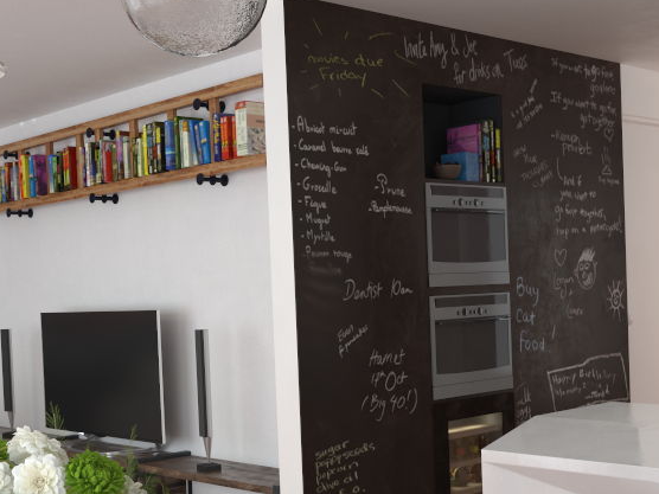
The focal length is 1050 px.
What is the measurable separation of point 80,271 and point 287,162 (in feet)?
8.47

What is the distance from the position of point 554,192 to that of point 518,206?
31 centimetres

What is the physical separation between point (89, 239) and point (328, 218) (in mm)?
2421

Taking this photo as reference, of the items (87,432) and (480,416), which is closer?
(480,416)

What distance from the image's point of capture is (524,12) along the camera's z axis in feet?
15.4

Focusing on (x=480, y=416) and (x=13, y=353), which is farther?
(x=13, y=353)

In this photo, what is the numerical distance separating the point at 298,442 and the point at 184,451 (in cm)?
156

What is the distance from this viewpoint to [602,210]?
5.71m

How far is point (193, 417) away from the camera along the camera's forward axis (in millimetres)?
5513

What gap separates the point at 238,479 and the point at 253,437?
42 centimetres

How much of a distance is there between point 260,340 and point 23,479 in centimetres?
381

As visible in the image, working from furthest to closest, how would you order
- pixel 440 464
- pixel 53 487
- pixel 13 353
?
pixel 13 353 → pixel 440 464 → pixel 53 487

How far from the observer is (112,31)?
4623mm

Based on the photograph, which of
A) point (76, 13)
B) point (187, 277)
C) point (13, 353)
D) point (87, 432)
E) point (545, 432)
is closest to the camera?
point (545, 432)

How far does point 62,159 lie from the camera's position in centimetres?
613

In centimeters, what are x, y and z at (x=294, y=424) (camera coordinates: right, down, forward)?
(-14, 71, 414)

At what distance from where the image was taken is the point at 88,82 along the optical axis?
5670 mm

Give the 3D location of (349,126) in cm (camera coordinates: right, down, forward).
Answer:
(8, -50, 439)

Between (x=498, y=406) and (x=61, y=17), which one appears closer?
(x=61, y=17)

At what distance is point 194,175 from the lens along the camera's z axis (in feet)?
17.2

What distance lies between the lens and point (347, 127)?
14.4 ft

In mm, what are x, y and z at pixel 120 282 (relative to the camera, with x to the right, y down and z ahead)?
(-1205, 204, 6002)

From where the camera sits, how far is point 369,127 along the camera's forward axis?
4.48 metres
